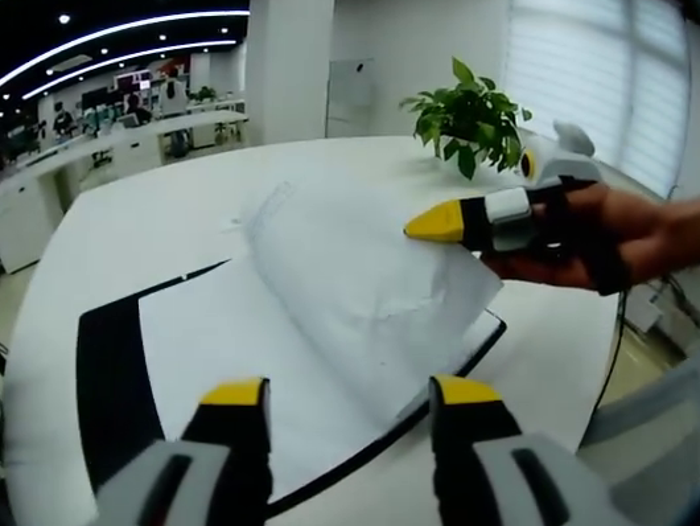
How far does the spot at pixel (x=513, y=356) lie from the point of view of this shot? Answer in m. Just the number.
0.27
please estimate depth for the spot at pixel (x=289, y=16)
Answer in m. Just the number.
1.85
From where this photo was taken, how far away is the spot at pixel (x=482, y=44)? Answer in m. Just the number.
1.70
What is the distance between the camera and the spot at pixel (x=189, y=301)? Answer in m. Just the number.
0.30
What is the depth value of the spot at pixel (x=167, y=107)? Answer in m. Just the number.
3.03
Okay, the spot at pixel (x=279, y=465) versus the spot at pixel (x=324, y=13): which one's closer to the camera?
spot at pixel (x=279, y=465)
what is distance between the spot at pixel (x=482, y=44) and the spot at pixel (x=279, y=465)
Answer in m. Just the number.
2.88
